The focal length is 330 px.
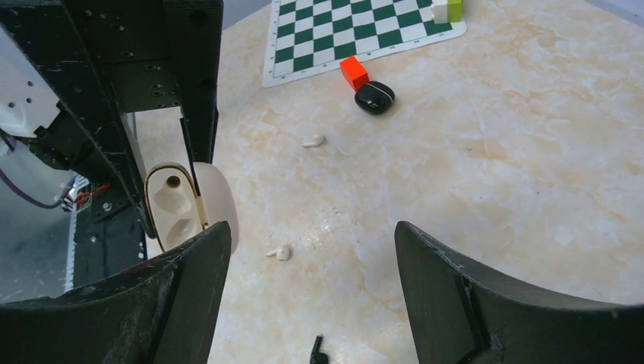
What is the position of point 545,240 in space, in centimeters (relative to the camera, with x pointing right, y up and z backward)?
(21.6, -5.5, -31.5)

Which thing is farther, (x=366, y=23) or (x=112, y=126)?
(x=366, y=23)

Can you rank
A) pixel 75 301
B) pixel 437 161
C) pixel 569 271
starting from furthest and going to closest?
pixel 437 161 → pixel 569 271 → pixel 75 301

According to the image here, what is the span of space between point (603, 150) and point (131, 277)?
1.422 ft

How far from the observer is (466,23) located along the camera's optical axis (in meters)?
0.49

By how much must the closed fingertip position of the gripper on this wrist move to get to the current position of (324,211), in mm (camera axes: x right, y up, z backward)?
(7, -13, -257)

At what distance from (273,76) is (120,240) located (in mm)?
357

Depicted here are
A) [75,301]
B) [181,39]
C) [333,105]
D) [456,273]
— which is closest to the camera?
[75,301]

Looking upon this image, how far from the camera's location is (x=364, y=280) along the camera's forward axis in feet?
1.15

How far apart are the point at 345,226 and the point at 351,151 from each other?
108 mm

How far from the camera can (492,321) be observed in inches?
2.65

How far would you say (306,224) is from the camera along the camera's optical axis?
40.5 cm

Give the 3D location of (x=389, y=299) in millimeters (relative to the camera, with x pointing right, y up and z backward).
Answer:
(68, -117, -332)

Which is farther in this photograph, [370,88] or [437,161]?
[370,88]

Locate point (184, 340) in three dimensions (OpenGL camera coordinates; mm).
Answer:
(-41, -46, -96)

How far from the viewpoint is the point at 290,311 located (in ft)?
1.17

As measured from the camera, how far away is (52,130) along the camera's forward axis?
443 mm

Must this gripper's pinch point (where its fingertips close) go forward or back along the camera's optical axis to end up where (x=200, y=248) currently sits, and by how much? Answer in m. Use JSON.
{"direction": "back", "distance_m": 0.039}

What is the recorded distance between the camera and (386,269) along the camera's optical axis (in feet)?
1.14

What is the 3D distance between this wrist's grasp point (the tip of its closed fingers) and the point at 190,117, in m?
0.08

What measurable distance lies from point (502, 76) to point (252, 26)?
495mm

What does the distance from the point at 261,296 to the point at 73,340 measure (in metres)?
0.34

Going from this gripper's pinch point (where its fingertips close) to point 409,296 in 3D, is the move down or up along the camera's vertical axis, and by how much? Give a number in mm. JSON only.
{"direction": "down", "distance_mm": 23}

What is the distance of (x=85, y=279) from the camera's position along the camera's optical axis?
0.46 meters

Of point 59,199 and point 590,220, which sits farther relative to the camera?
point 59,199

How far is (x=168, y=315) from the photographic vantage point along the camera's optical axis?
0.09 m

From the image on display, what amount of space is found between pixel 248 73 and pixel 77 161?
312mm
